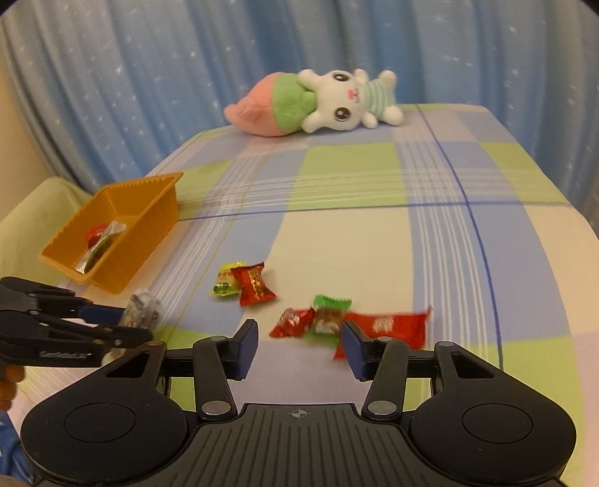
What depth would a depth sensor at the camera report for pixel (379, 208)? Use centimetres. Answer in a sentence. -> I'd say 31.6 centimetres.
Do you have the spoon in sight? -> no
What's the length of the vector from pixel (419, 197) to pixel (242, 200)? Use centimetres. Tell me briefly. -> About 24.2 centimetres, straight-line.
